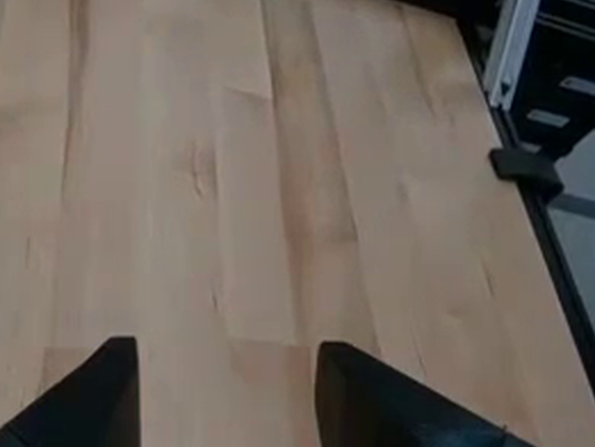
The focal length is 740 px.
which one closer to camera, the spot at pixel [201, 247] or the spot at pixel [279, 147]?
=> The spot at pixel [201, 247]
how far the spot at pixel [279, 147] from the spot at pixel [292, 220]
Use inches. A rough figure will do.
=> 2 in
what is the distance from camera to the spot at pixel [587, 388] minus the distance to the spot at pixel [44, 318]
Use inches. A rough figure will do.
=> 6 in
The spot at pixel [292, 220] is how far from the camera, in inches? A rough figure will do.
=> 18 in
